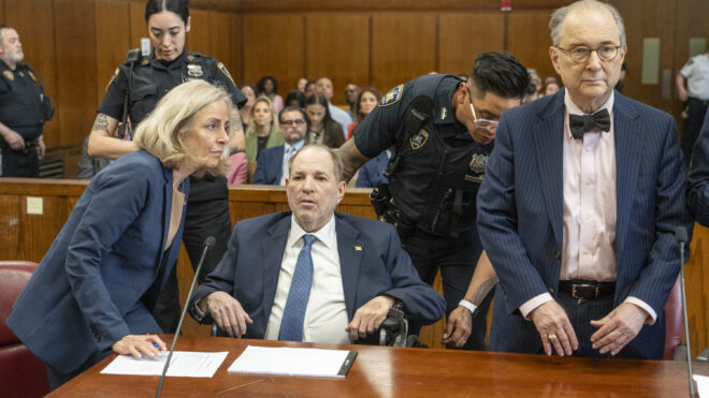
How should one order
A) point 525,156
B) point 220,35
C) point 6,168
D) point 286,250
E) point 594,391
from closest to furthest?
point 594,391 < point 525,156 < point 286,250 < point 6,168 < point 220,35

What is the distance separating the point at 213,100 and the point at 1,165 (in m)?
4.12

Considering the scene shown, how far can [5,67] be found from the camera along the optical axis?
227 inches

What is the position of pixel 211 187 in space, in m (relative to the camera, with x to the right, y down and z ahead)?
(-0.58, -0.05, 3.06)

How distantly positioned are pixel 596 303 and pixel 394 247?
75cm

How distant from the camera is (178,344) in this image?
1992mm

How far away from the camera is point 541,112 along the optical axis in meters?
1.97

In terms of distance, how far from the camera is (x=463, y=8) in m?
11.5

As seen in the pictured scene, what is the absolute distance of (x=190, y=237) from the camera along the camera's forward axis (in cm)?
305

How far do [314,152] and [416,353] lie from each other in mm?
863

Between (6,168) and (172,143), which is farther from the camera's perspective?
(6,168)

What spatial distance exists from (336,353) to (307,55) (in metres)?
10.5

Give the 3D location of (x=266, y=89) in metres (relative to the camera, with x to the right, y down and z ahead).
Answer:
(-1.23, -1.54, 10.66)

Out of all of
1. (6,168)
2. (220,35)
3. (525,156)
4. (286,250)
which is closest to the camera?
(525,156)

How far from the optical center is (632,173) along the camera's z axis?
1.86m

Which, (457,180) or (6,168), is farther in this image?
(6,168)

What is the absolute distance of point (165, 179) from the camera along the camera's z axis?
6.99 ft

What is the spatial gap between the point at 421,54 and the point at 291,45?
2069 millimetres

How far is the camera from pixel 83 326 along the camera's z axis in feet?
6.88

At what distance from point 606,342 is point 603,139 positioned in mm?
504

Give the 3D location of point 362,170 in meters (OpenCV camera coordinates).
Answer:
(0.05, -0.17, 4.55)

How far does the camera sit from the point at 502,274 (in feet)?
6.36

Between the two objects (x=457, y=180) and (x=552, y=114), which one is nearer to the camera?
(x=552, y=114)
